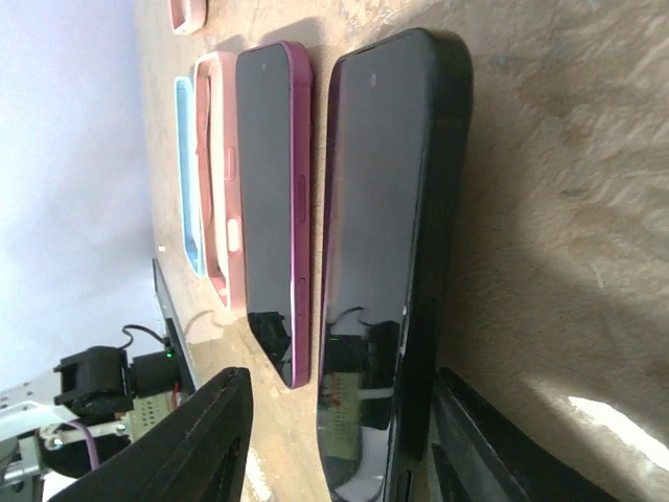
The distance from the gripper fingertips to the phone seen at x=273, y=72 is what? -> 5 inches
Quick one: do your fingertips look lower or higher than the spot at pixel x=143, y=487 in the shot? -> higher
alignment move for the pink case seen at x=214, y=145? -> 3 inches left, then 1 inch up
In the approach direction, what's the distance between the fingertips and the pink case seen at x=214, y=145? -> 8 inches
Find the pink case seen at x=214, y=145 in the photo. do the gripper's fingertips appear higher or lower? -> lower
